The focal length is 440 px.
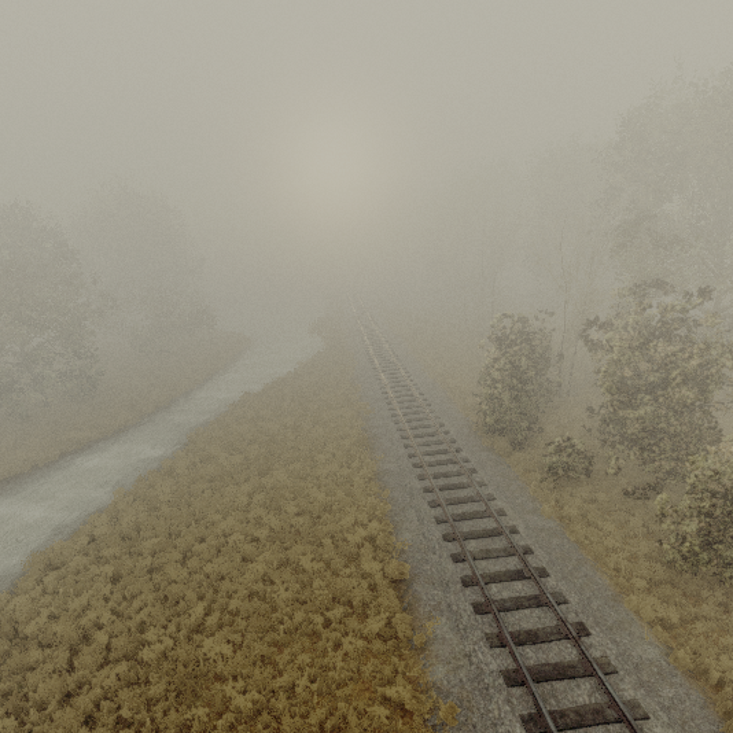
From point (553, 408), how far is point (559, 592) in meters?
12.5

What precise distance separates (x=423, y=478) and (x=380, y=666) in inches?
324

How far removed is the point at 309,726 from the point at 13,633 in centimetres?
986

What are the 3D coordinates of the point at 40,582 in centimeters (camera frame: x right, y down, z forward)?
(-1151, 765, 1451)

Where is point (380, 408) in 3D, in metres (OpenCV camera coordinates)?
(0.80, 2.59, 26.49)

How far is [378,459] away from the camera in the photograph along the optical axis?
20753 mm

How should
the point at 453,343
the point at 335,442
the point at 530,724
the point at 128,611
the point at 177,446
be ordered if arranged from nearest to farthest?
the point at 530,724, the point at 128,611, the point at 335,442, the point at 177,446, the point at 453,343

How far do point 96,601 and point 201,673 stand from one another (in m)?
4.88

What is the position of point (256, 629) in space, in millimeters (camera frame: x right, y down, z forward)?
(-3149, 7475, 11992)

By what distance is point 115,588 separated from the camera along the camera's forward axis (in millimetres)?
13961

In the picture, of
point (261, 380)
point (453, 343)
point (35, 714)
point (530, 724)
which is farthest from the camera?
point (453, 343)

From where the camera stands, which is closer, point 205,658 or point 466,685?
point 466,685

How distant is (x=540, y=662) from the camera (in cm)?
1019

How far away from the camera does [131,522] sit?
1698 centimetres

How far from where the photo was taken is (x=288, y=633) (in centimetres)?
1208

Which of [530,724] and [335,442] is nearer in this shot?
[530,724]

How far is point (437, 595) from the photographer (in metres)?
12.5

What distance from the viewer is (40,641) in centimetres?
1225

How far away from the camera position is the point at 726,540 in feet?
35.1

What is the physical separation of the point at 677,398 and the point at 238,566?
15.0 metres

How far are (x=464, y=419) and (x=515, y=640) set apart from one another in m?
14.4

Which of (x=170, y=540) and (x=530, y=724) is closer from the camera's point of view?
(x=530, y=724)

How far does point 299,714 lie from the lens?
32.4 feet
